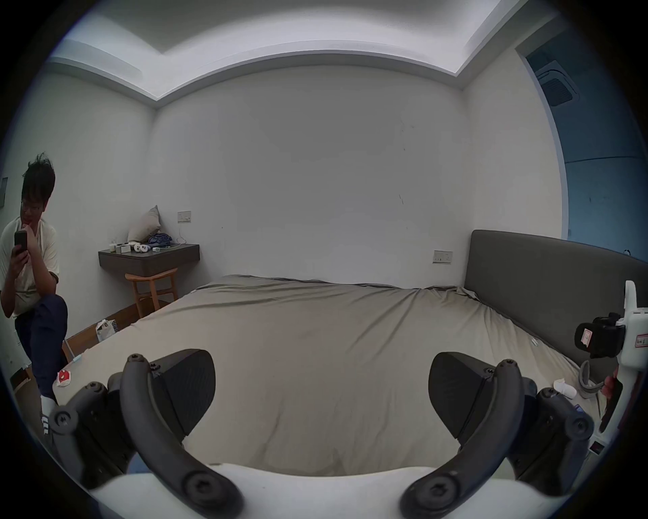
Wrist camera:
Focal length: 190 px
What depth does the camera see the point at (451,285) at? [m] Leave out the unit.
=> 1.36
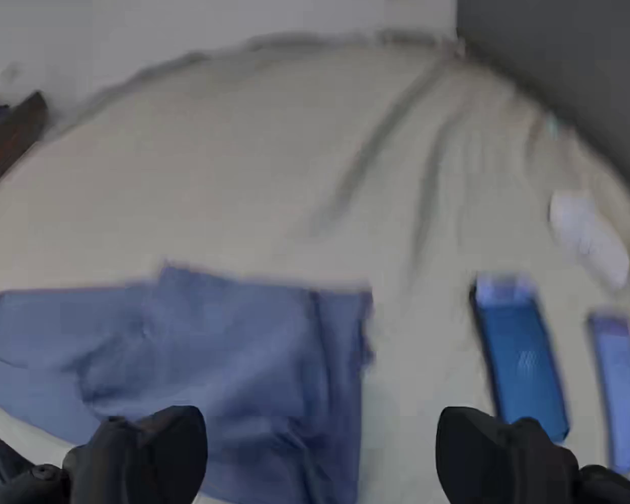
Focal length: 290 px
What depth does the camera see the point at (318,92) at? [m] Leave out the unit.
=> 0.62
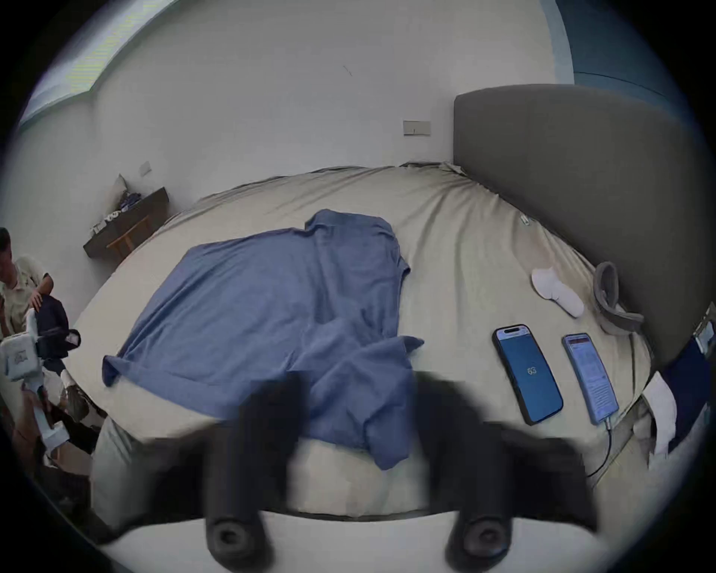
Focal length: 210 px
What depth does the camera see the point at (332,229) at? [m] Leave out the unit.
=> 0.51
